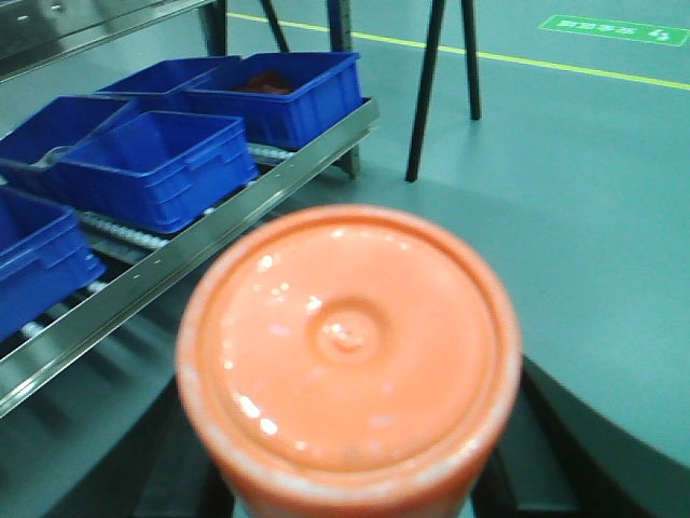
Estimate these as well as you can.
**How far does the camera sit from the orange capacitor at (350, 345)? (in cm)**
Around 8.9 cm.

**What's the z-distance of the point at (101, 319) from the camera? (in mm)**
The camera is 1183 mm from the point at (101, 319).

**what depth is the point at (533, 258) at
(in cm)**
Maybe 146.0 cm.

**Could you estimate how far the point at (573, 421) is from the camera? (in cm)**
9.0 cm.

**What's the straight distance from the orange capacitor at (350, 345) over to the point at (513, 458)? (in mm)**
Roughly 34 mm in a straight line.

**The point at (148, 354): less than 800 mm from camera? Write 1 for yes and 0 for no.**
0

